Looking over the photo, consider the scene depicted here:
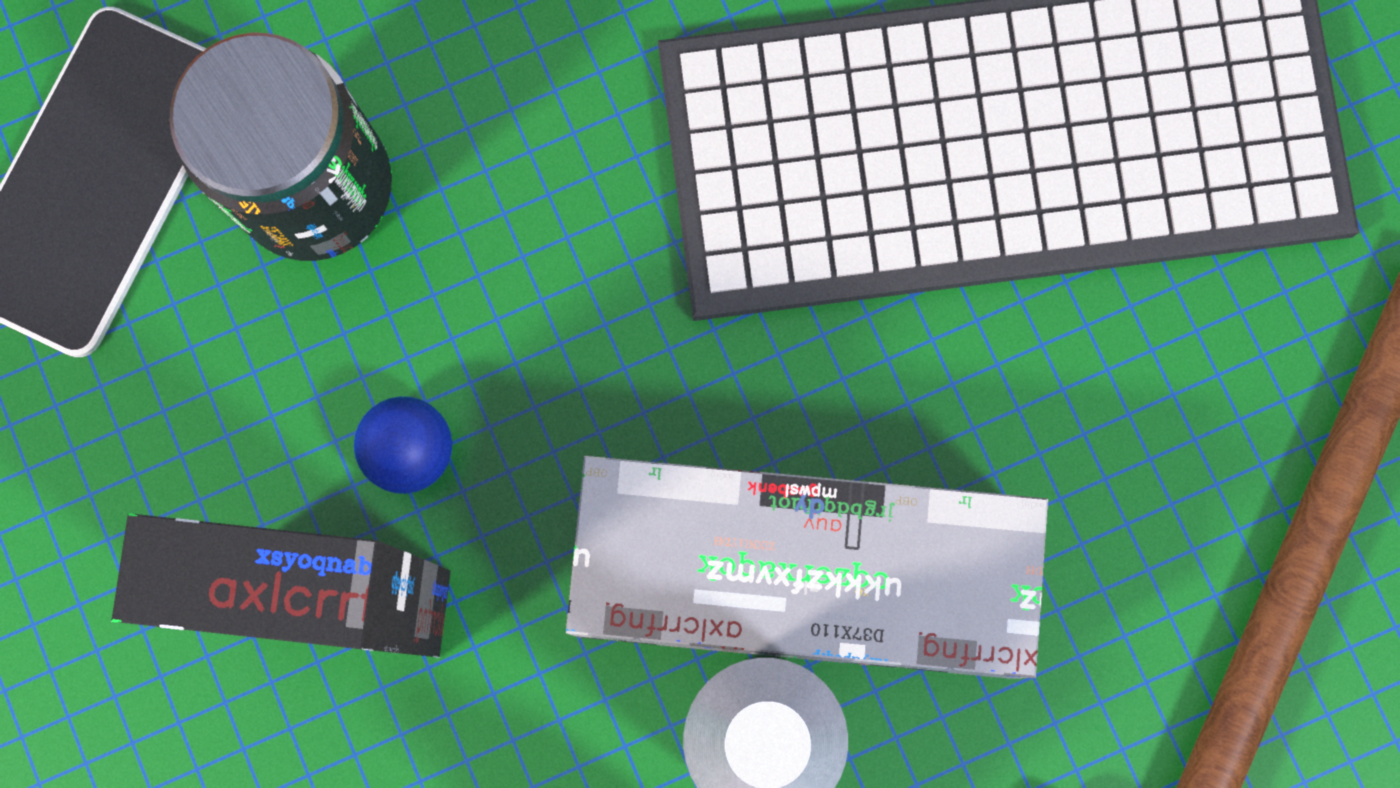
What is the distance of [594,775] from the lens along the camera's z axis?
2.797 feet

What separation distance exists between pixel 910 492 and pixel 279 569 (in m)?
0.259

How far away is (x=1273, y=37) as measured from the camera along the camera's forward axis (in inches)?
34.62

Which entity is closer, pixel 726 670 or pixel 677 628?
pixel 726 670

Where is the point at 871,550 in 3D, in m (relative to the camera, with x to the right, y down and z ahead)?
(0.070, 0.064, 0.791)

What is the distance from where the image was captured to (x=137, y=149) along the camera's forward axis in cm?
89.1

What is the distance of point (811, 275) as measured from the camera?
2.844 ft

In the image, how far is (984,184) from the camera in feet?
2.860

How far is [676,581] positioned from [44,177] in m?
0.354

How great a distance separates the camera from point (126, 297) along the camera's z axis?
0.889 meters

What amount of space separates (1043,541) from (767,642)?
0.392ft

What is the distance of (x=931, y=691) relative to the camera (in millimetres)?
855

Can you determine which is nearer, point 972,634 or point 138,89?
point 972,634

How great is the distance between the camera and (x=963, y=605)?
2.582 feet

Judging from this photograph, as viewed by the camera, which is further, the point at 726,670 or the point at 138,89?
the point at 138,89

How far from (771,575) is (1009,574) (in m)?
0.097

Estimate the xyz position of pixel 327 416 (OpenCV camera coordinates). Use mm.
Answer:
(-168, 10, 879)
